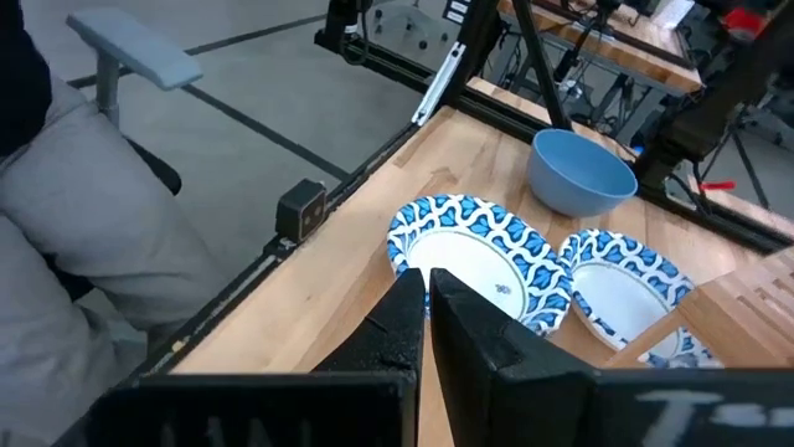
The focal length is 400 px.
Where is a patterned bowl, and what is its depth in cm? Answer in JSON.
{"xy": [455, 234], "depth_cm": 45.4}
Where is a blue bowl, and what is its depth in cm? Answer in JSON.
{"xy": [599, 178], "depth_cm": 58.6}
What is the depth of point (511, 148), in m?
0.67
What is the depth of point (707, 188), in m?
0.73
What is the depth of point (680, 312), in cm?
25.4
